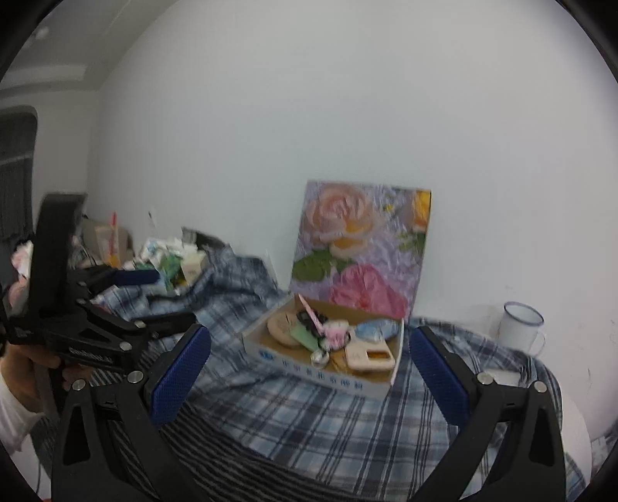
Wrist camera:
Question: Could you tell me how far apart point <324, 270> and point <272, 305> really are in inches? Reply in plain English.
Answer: Roughly 5.6 in.

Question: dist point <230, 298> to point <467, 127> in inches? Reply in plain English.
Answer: About 26.3 in apart.

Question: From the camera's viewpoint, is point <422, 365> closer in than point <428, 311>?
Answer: yes

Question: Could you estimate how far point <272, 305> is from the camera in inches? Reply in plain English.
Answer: Point <272, 305> sits about 19.9 in away.

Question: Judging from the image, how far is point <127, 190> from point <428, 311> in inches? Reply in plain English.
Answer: It comes to 62.3 in.

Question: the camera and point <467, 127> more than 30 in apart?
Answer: no

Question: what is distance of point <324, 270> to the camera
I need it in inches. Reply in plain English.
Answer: Around 21.4 in.

